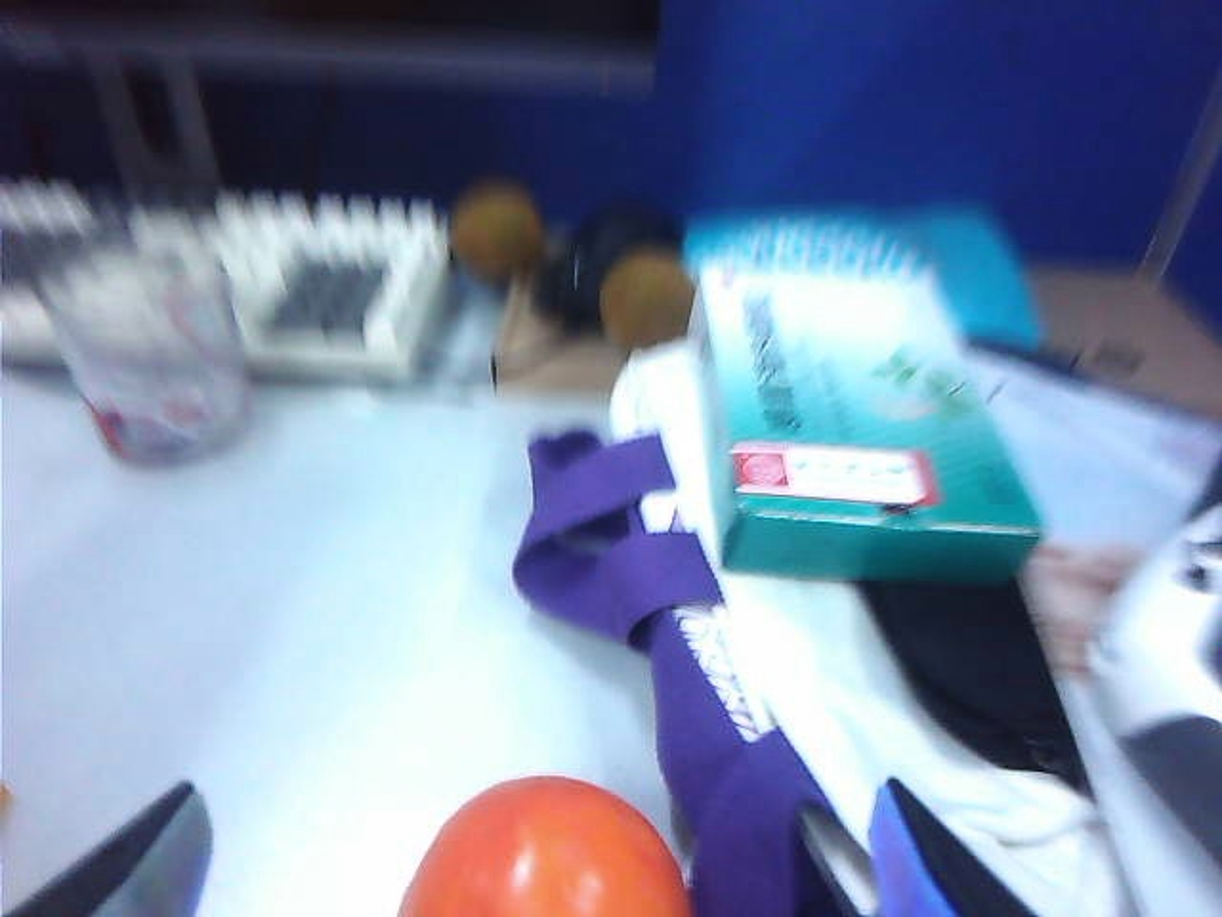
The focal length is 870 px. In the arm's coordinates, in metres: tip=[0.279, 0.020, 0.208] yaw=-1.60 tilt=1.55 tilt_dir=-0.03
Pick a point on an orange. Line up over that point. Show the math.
Orange: pixel (543, 854)
Where the gripper would land: below the image
Gap right in the image ≈ -0.010 m
Gap up in the image ≈ 0.068 m
Image right, in the arm's axes = (cos(yaw), sin(yaw)) = (cos(-1.60), sin(-1.60)) = (-0.029, -1.000)
Image up, in the arm's axes = (-sin(yaw), cos(yaw)) = (1.000, -0.029)
Move = gap right × image right + gap up × image up = -0.010 × (-0.029, -1.000) + 0.068 × (1.000, -0.029) = (0.068, 0.008) m
Target = tip + move = (0.279, 0.020) + (0.068, 0.008) = (0.347, 0.028) m
Length of the move = √(0.068² + 0.008²) = 0.068 m
Lined up before the move (within 0.02 m)? 0.068 ≥ 0.02, so no
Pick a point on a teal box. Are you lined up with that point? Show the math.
Teal box: pixel (862, 440)
Where the gripper would land: below the image
Gap right in the image ≈ 0.093 m
Gap up in the image ≈ 0.211 m
Image right, in the arm's axes = (cos(yaw), sin(yaw)) = (cos(-1.60), sin(-1.60)) = (-0.029, -1.000)
Image up, in the arm's axes = (-sin(yaw), cos(yaw)) = (1.000, -0.029)
Move = gap right × image right + gap up × image up = 0.093 × (-0.029, -1.000) + 0.211 × (1.000, -0.029) = (0.208, -0.099) m
Target = tip + move = (0.279, 0.020) + (0.208, -0.099) = (0.487, -0.079) m
Length of the move = √(0.208² + (-0.099)²) = 0.230 m
Lined up (within 0.02 m)? 0.230 ≥ 0.02, so no
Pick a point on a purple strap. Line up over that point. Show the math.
Purple strap: pixel (631, 572)
Where the gripper would land: below the image
Gap right in the image ≈ 0.010 m
Gap up in the image ≈ 0.181 m
Image right, in the arm's axes = (cos(yaw), sin(yaw)) = (cos(-1.60), sin(-1.60)) = (-0.029, -1.000)
Image up, in the arm's axes = (-sin(yaw), cos(yaw)) = (1.000, -0.029)
Move = gap right × image right + gap up × image up = 0.010 × (-0.029, -1.000) + 0.181 × (1.000, -0.029) = (0.181, -0.015) m
Target = tip + move = (0.279, 0.020) + (0.181, -0.015) = (0.460, 0.005) m
Length of the move = √(0.181² + (-0.015)²) = 0.182 m
Lined up before the move (within 0.02 m)? 0.182 ≥ 0.02, so no
